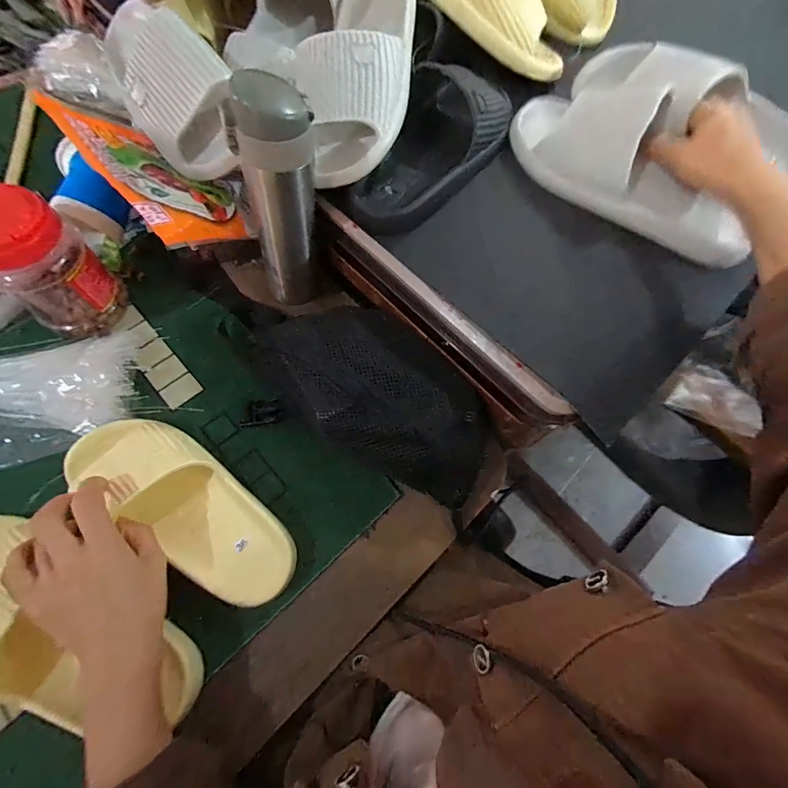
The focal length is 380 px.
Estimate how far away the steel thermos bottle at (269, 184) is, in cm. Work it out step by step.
Edges: (247, 68), (307, 303)
Actual span across the line of sight ≈ 24.8 cm
Span in the image = √((307 - 247)² + (303 - 68)²) = 243 px
Distance from the camera = focal length × actual span / span in the image = 380 × 24.8 / 243 = 38.8 cm
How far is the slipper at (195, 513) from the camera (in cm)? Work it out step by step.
Edges: (86, 434), (289, 582)
Actual span across the line of sight ≈ 23.1 cm
Span in the image = √((289 - 86)² + (582 - 434)²) = 251 px
Distance from the camera = focal length × actual span / span in the image = 380 × 23.1 / 251 = 35.0 cm
